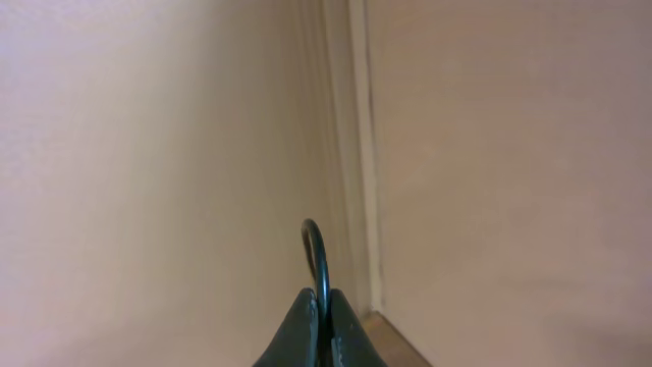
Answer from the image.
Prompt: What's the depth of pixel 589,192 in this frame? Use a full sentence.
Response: Seen from the camera, pixel 589,192 lies at a depth of 21.0 cm.

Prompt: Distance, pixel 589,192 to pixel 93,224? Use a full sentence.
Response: The direct distance between pixel 589,192 and pixel 93,224 works out to 42.1 cm.

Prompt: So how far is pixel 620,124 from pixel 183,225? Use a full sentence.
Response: From pixel 620,124 to pixel 183,225 it is 38.8 cm.

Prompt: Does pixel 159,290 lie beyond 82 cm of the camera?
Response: No

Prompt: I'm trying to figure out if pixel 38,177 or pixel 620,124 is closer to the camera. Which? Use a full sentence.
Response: Between pixel 38,177 and pixel 620,124, the one closer to the camera is pixel 620,124.

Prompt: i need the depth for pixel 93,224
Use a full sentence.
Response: The estimated depth of pixel 93,224 from the camera is 32.9 cm.

